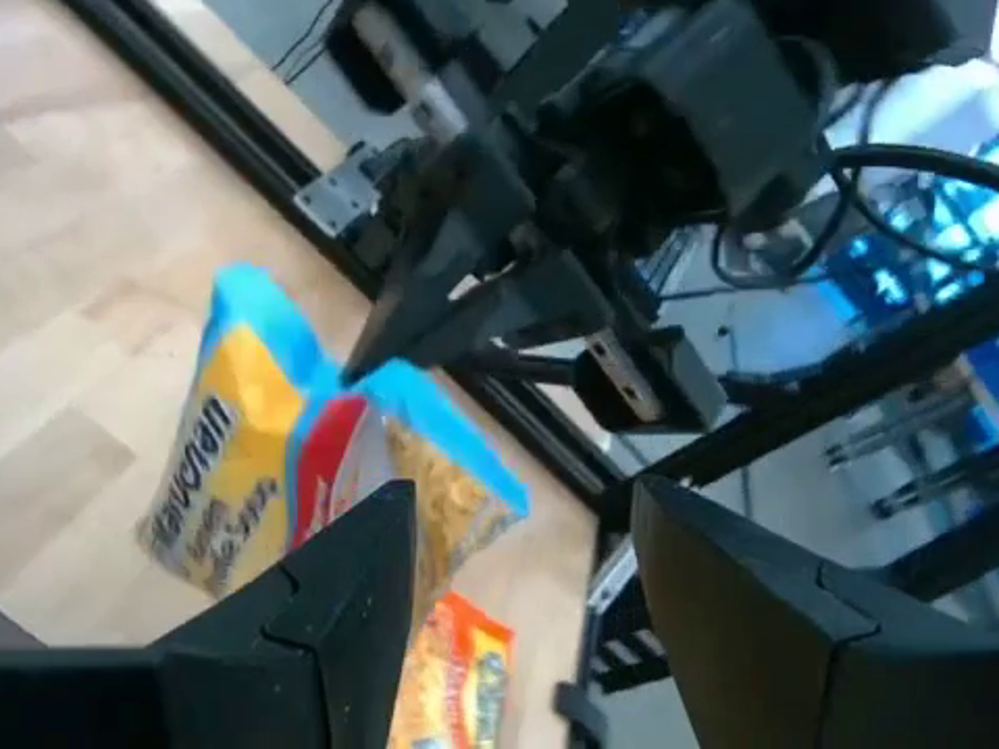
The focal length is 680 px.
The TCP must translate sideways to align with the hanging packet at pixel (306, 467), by 5.3 cm left.
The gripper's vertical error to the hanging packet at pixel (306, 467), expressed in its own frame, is 3.3 cm down.
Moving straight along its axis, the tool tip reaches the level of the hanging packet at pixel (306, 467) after 7.5 cm.
